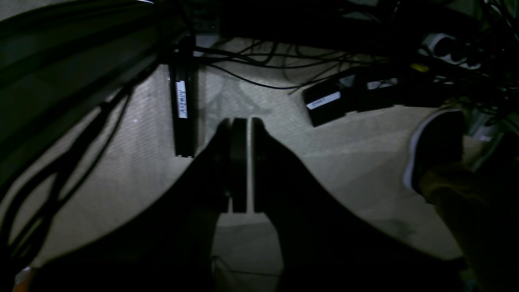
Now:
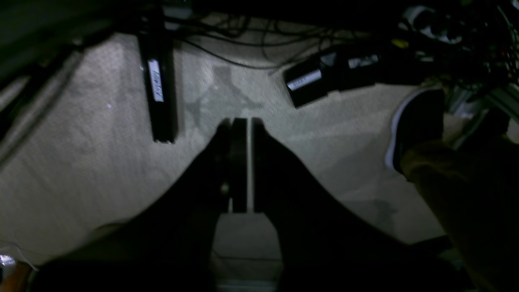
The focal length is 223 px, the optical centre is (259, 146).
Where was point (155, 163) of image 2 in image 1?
[174, 175]
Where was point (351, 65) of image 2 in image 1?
[370, 87]
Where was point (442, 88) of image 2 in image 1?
[461, 110]
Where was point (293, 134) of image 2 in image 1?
[310, 151]
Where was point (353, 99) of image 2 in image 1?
[371, 119]
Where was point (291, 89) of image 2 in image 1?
[310, 108]
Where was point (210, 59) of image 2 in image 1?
[232, 79]
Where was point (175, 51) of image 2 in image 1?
[200, 71]
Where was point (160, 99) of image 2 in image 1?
[184, 115]
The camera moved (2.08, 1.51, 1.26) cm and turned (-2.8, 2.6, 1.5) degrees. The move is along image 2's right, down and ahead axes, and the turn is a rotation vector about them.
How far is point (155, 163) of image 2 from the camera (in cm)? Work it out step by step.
Match in image 1: (174, 175)
Lens distortion: small
Without the rotation = (174, 175) rotated by (2.8, -2.6, -1.5) degrees = (163, 167)
Disparity in x = 163 - 155 = 8 px, too small to triangulate
Depth by eye ≈ 67.9 cm
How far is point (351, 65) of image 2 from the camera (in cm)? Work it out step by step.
Match in image 1: (370, 87)
Lens distortion: small
Without the rotation = (370, 87) rotated by (2.8, -2.6, -1.5) degrees = (357, 74)
Disparity in y = 74 - 65 = 9 px, too small to triangulate
Depth by eye ≈ 49.7 cm
